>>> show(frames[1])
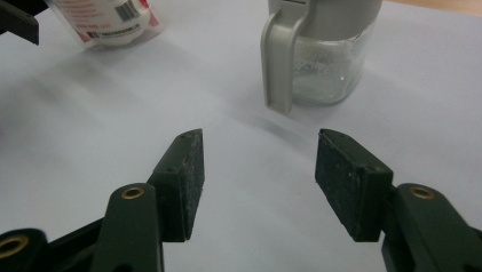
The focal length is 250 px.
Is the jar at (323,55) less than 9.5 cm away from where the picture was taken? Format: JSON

{"result": false}

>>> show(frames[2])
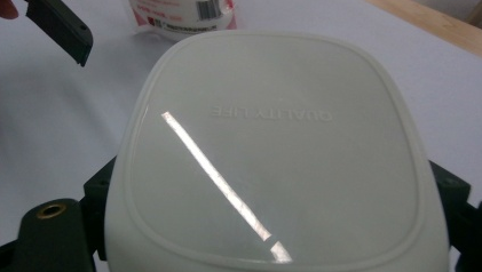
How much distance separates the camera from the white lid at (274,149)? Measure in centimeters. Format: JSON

{"result_cm": 7.5}

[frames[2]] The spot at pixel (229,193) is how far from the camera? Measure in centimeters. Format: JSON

{"result_cm": 6.7}

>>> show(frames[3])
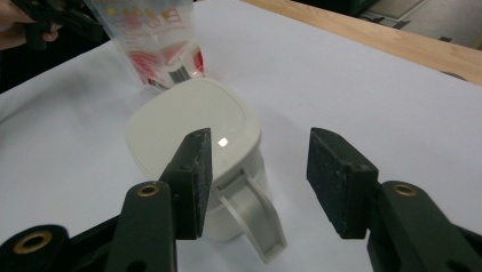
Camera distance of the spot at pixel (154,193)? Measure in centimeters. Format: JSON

{"result_cm": 6.8}

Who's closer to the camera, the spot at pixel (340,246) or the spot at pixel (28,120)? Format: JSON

{"result": "spot at pixel (340,246)"}

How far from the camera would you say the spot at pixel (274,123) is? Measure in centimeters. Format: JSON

{"result_cm": 28.9}

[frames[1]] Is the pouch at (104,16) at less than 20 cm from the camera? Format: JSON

{"result": false}

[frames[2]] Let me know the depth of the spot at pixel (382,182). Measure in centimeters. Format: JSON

{"result_cm": 7.0}

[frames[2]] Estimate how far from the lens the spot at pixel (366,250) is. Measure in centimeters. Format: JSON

{"result_cm": 6.0}

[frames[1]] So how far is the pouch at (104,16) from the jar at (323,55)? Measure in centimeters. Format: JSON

{"result_cm": 25.8}

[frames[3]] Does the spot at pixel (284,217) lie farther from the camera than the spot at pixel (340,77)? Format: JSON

{"result": false}

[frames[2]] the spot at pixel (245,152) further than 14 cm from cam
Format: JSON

{"result": false}

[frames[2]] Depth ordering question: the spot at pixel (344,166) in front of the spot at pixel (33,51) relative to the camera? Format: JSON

{"result": true}

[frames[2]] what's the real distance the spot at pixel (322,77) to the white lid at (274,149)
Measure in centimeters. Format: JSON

{"result_cm": 3.4}

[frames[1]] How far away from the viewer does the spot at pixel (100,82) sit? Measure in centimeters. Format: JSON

{"result_cm": 30.7}

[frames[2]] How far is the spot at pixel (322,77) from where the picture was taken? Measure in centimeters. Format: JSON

{"result_cm": 8.8}

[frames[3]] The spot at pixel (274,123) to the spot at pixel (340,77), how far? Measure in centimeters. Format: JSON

{"result_cm": 11.1}

